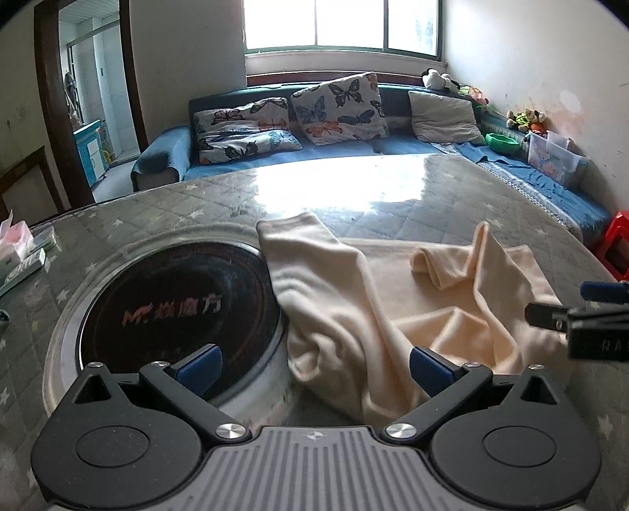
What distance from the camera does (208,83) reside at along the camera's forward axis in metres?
1.549

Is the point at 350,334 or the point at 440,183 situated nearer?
the point at 350,334

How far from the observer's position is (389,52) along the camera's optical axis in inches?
85.22

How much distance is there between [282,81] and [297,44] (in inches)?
22.93

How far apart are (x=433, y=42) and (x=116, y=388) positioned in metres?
3.456

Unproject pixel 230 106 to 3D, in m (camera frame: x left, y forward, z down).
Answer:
(0.552, 1.605, -1.109)

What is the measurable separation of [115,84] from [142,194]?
3779 mm

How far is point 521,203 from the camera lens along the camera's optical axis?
0.414 metres

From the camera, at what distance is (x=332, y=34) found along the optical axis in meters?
2.000

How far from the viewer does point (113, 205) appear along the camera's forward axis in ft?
1.500

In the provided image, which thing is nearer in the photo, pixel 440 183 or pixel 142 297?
pixel 142 297

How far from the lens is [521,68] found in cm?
139.3

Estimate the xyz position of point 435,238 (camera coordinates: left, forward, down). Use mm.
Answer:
(-148, 339, -49)

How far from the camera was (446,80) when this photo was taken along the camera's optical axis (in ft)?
5.829

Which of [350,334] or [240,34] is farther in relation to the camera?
[240,34]

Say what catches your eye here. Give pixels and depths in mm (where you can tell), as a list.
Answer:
- black disc (177, 310): 262 mm
- window (342, 23)
- blue sofa (354, 153)
- round table (197, 208): 412 mm

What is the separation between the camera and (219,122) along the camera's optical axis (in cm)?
154.4

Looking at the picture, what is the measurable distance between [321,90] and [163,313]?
6.018ft
